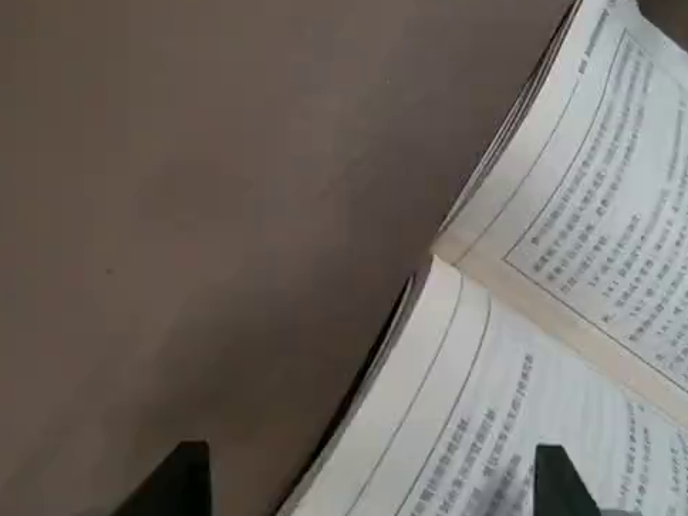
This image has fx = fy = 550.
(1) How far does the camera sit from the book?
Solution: 20.3 centimeters
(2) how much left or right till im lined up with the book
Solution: right 9.2 centimeters
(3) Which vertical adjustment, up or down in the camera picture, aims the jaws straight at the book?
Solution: up
